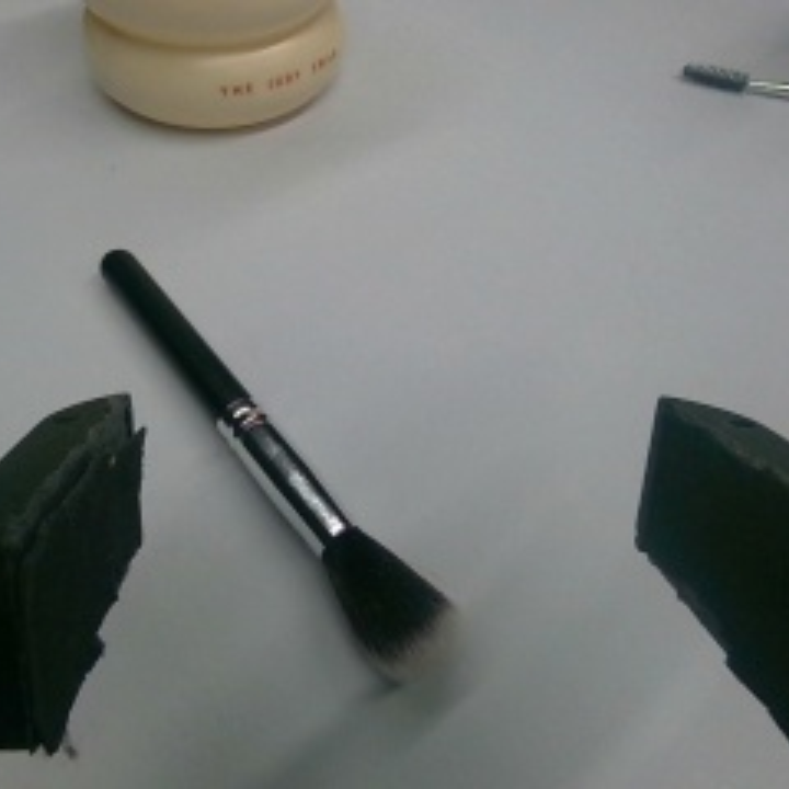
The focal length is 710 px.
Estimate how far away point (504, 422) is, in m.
0.194
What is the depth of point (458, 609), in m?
0.162
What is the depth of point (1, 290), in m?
0.218
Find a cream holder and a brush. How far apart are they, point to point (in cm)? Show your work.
Cream holder: pixel (228, 83), depth ≈ 25.0 cm
Brush: pixel (399, 613), depth ≈ 15.6 cm
Gap across the image ≈ 16.5 cm
Depth gap = 25.0 - 15.6 = 9.4 cm
Distance = √(gap across the image² + depth gap²) = √(16.5² + 9.4²) = 19.0 cm
